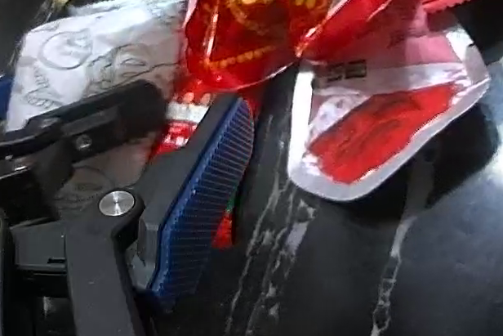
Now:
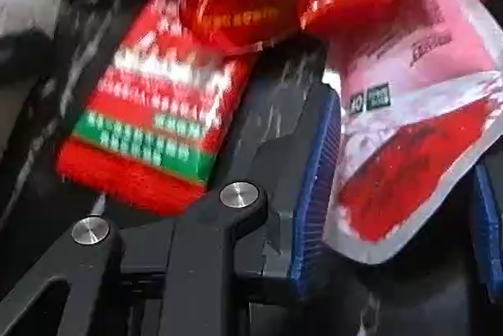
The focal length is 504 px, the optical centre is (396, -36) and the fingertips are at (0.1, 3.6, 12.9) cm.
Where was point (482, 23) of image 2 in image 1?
[450, 30]
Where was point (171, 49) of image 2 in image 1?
[188, 94]
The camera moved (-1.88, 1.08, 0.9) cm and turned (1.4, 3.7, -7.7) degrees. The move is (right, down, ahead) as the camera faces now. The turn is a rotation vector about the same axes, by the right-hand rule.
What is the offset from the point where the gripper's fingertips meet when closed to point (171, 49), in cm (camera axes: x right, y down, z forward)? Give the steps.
Match in image 1: (188, 94)
Lens distortion: too large to triangulate
Estimated depth ≈ 15.7 cm
Right of the camera ≈ -7.6 cm
Down from the camera ≈ 2.9 cm
Offset = (right, down, depth) − fingertips = (-7.6, 2.9, 15.7) − (0.1, 3.6, 12.9) = (-7.7, -0.7, 2.8) cm
Is that point where the fingertips would close? no
